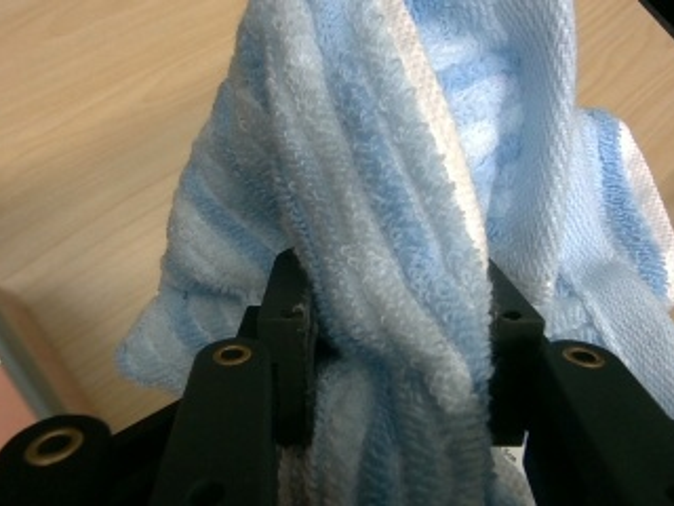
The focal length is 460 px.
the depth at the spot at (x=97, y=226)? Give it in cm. 25.9
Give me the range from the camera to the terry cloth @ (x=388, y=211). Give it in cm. 8.0
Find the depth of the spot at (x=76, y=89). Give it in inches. 10.9
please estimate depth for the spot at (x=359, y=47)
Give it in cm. 8.1
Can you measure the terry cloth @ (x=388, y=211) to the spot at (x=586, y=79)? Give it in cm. 38.0
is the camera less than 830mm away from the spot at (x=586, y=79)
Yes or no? Yes.
